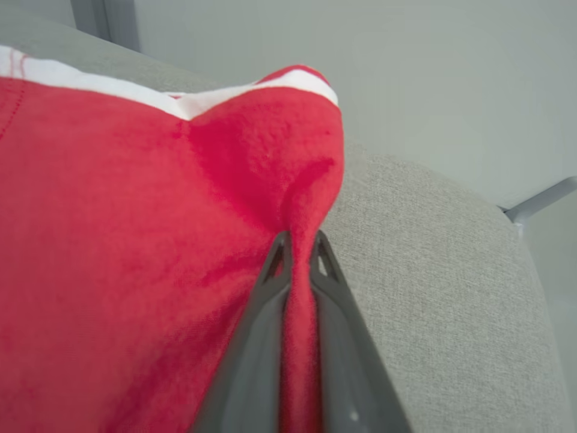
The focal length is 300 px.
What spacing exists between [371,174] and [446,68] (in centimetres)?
38.6

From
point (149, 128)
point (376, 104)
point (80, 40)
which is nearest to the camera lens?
point (149, 128)

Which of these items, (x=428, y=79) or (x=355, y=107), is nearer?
(x=428, y=79)

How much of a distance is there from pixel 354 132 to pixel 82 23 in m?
0.525

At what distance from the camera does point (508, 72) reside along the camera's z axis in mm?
479

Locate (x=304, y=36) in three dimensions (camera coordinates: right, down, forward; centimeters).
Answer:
(2.6, -28.8, 47.0)

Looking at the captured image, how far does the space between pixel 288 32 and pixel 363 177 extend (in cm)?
35.9

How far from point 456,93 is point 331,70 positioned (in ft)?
0.749

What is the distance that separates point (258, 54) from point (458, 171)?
19.89 inches

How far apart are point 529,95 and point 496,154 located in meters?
0.139

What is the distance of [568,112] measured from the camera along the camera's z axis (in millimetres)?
522

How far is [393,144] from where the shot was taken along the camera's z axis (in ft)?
2.074

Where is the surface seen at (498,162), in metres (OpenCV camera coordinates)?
(0.455, -0.118, 0.634)

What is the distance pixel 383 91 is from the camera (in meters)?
0.536

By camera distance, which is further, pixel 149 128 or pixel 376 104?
pixel 376 104

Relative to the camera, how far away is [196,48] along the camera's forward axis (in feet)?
1.667

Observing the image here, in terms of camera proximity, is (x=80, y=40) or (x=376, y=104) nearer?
(x=80, y=40)

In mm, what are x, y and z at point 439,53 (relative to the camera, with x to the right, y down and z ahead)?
(241, -261, 466)

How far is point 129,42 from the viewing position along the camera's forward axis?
1.670 ft

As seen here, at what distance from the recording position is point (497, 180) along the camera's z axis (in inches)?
26.26

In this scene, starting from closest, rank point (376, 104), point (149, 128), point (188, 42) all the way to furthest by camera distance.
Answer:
point (149, 128) < point (188, 42) < point (376, 104)

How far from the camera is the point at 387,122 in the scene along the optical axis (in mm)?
591

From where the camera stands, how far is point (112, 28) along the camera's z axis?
0.494 m
